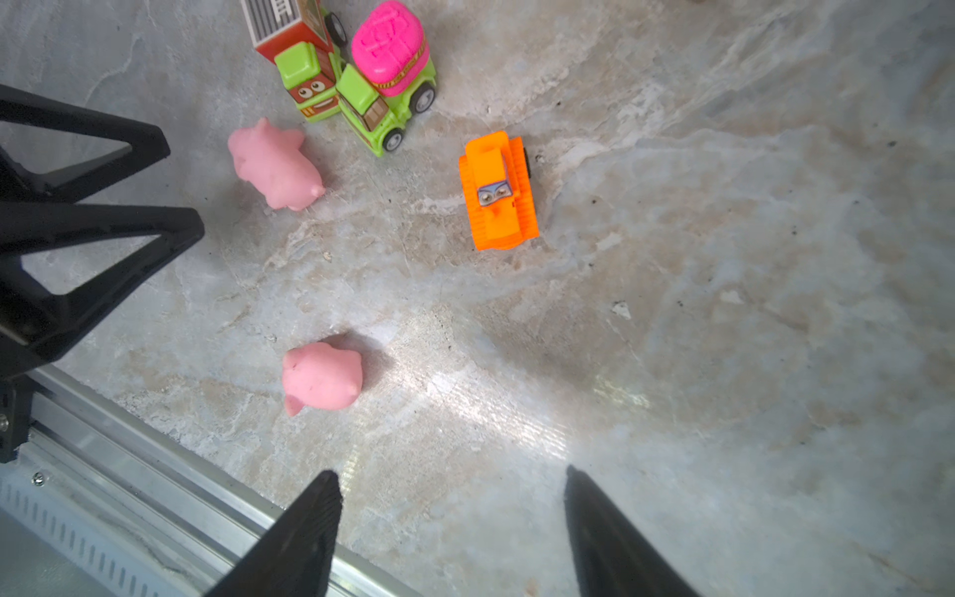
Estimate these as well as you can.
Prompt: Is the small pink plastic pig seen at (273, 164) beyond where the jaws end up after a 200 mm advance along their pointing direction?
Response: no

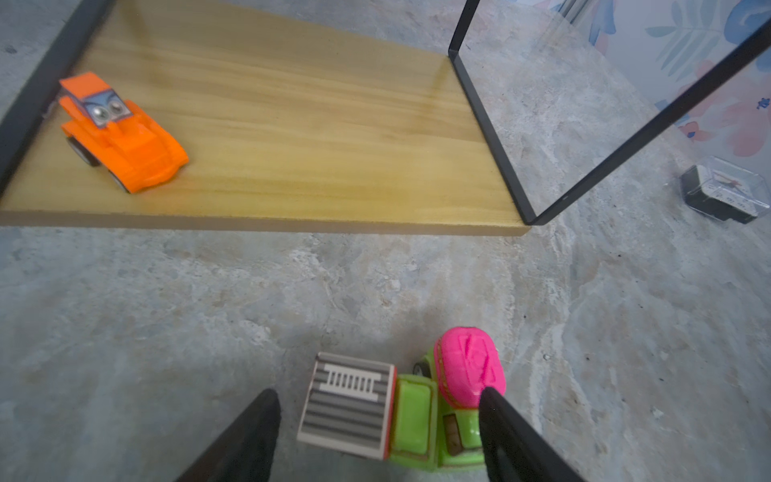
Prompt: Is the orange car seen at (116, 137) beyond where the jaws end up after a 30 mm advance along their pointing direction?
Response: yes

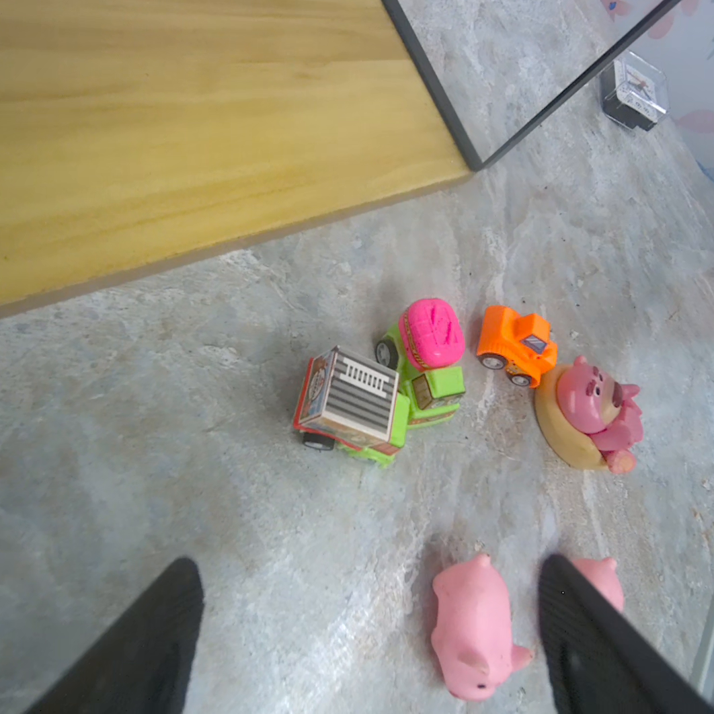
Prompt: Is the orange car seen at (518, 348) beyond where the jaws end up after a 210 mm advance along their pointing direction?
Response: no

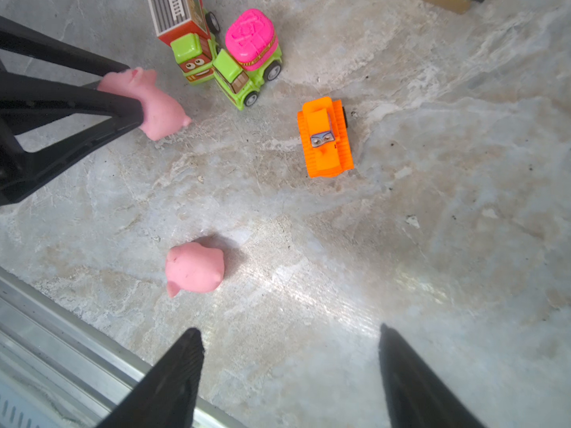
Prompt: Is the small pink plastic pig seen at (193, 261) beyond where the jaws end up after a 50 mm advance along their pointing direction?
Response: yes

